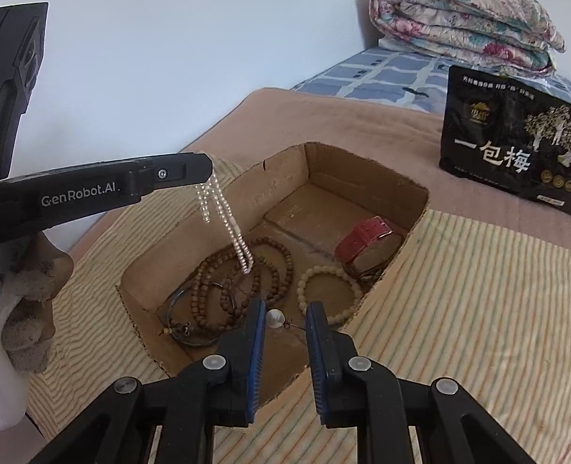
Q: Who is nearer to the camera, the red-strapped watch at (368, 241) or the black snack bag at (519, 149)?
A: red-strapped watch
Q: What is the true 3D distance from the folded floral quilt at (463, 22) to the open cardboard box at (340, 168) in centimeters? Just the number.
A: 92.4
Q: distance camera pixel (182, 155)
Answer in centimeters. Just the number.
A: 16.0
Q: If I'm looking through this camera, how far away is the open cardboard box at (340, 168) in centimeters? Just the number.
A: 31.8
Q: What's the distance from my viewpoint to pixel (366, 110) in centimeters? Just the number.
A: 49.8
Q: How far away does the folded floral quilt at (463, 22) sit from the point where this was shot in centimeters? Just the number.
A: 66.3
